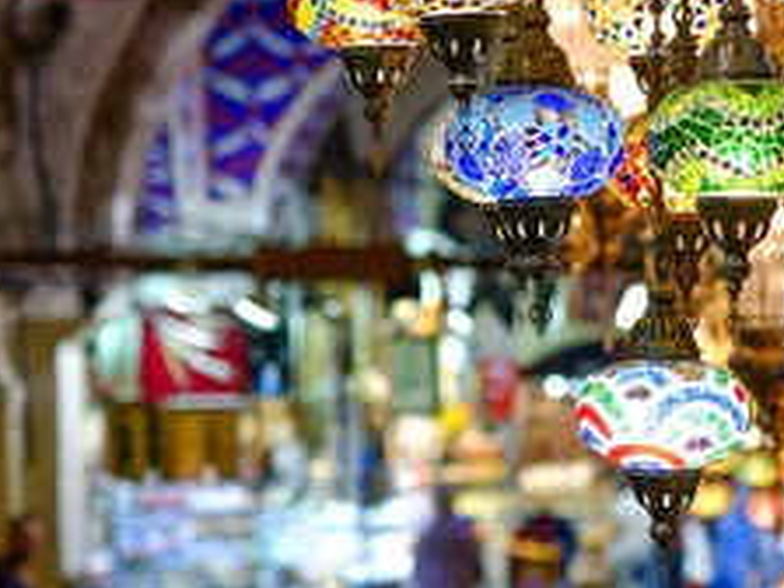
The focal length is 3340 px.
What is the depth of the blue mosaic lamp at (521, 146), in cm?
380.5
